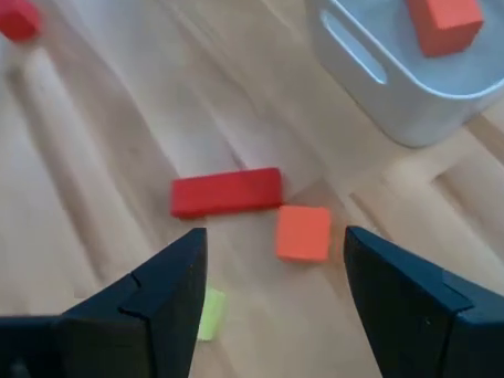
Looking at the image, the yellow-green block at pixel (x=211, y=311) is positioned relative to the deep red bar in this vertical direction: down.
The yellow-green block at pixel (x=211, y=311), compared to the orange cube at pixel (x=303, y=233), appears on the left side in the image.
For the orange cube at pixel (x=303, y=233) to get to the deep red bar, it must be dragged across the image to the left.
